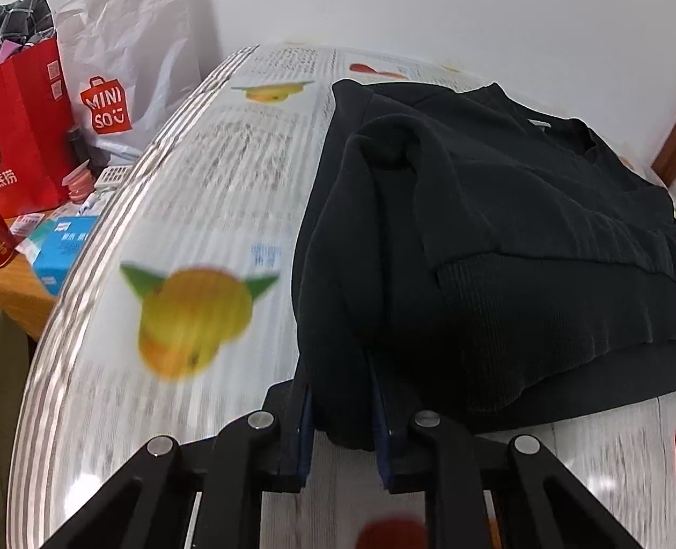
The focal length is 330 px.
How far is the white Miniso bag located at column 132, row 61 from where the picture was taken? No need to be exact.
About 0.32 metres
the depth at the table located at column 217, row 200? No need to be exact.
About 0.19 metres
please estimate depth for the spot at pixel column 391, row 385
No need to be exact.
About 0.09 metres
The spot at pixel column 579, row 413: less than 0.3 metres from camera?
Yes
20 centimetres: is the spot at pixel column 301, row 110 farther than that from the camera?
Yes
